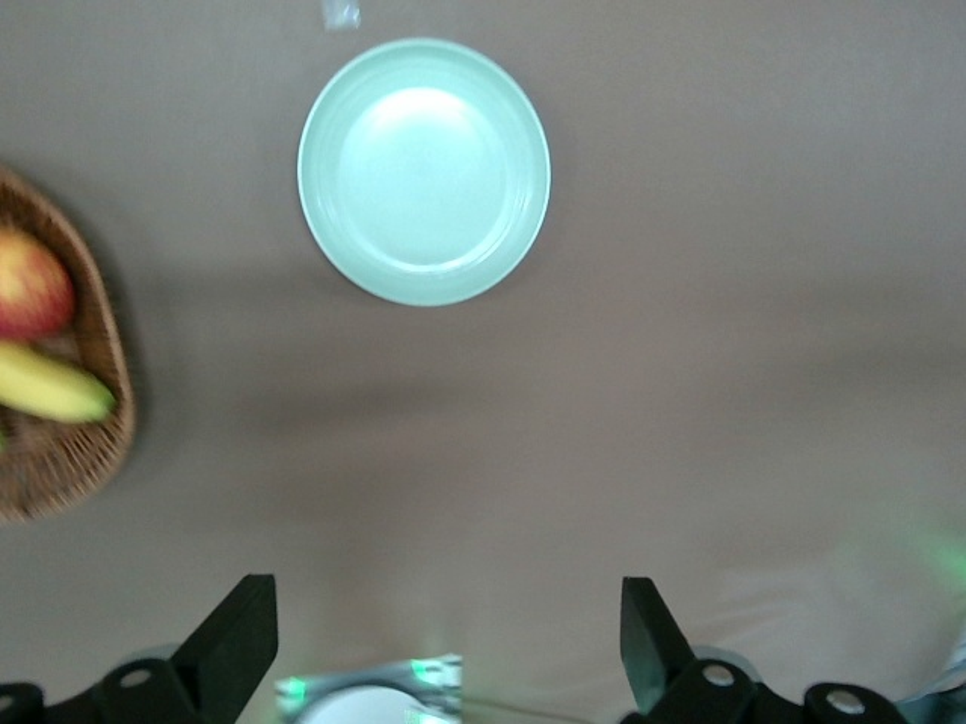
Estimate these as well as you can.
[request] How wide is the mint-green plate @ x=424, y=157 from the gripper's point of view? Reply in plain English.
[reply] Around 19.8 centimeters across.
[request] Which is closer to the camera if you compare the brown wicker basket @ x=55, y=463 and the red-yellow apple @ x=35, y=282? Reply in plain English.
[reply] Going with the red-yellow apple.
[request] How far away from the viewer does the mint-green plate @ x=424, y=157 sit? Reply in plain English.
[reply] It's 46.8 centimeters away.
